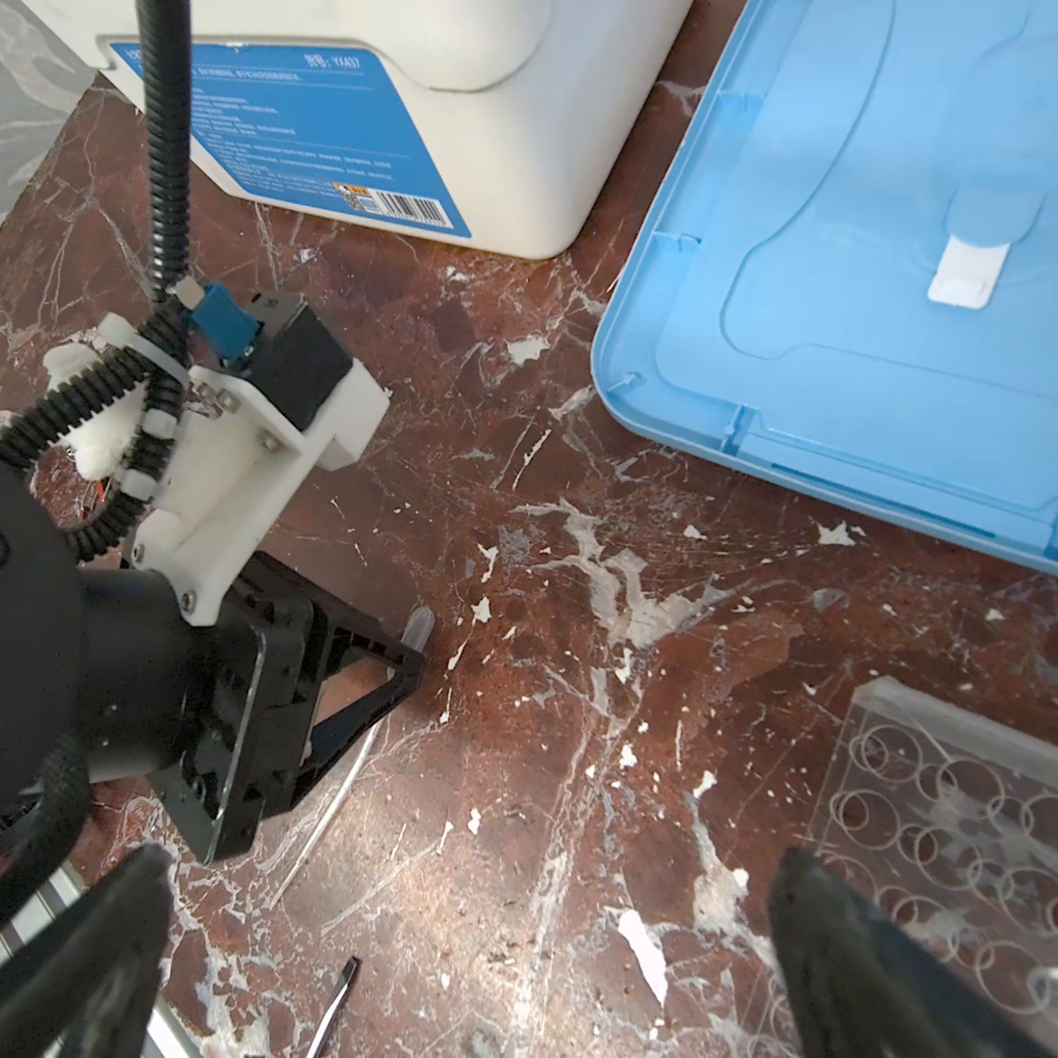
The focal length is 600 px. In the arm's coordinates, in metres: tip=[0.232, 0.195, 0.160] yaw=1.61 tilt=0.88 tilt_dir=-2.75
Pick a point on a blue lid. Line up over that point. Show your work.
Blue lid: pixel (1056, 160)
Spot straight below the gripper: (610, 804)
Gap right in the picture ≈ 0.188 m
Gap up in the picture ≈ 0.215 m
Picture right, in the arm's axes = (cos(yaw), sin(yaw)) = (cos(1.61), sin(1.61)) = (-0.039, 0.999)
Picture up, in the arm's axes = (-sin(yaw), cos(yaw)) = (-0.999, -0.039)
Move = gap right * picture right + gap up * picture up = 0.188 * (-0.039, 0.999) + 0.215 * (-0.999, -0.039) = (-0.222, 0.179) m
Goal = tip + move = (0.232, 0.195) + (-0.222, 0.179) = (0.010, 0.374) m
Distance to move = sqrt((-0.222)^2 + 0.179^2) = 0.285 m
Lined up to begin with (within 0.02 m)? 0.285 >= 0.02, so no
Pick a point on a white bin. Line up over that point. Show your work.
White bin: pixel (439, 119)
Spot straight below the gripper: (610, 804)
Gap right in the picture ≈ -0.032 m
Gap up in the picture ≈ 0.242 m
Picture right, in the arm's axes = (cos(yaw), sin(yaw)) = (cos(1.61), sin(1.61)) = (-0.039, 0.999)
Picture up, in the arm's axes = (-sin(yaw), cos(yaw)) = (-0.999, -0.039)
Move = gap right * picture right + gap up * picture up = -0.032 * (-0.039, 0.999) + 0.242 * (-0.999, -0.039) = (-0.241, -0.041) m
Goal = tip + move = (0.232, 0.195) + (-0.241, -0.041) = (-0.009, 0.154) m
Distance to move = sqrt((-0.241)^2 + (-0.041)^2) = 0.244 m
Lined up to begin with (within 0.02 m)? 0.244 >= 0.02, so no
